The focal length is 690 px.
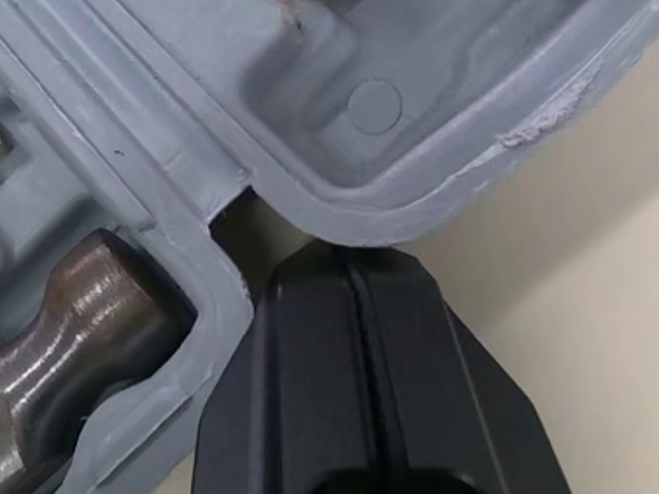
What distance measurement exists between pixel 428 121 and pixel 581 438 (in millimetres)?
48

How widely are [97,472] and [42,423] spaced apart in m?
0.010

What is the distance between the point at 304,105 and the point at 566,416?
0.185ft

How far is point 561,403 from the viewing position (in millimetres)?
101

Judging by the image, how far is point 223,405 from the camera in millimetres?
70

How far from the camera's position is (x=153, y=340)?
8.9cm

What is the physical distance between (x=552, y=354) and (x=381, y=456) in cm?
4.7

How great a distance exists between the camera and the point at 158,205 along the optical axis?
89mm

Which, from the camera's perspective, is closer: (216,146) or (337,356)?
(337,356)

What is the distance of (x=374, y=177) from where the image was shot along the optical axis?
88 mm

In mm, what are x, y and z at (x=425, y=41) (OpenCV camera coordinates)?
(13, -29, 96)

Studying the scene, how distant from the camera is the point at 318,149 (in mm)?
94

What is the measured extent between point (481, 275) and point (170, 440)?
0.161 ft

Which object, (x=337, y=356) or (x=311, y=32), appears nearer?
(x=337, y=356)

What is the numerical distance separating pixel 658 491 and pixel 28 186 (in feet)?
0.317

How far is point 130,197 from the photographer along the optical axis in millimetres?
90

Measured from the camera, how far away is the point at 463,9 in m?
0.096

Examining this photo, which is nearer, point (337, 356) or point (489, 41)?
point (337, 356)

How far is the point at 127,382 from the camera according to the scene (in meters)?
0.091

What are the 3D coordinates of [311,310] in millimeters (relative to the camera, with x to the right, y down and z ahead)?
(-2, 7, 77)

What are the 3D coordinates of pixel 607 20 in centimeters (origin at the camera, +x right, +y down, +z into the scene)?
(3.4, -2.8, 8.7)
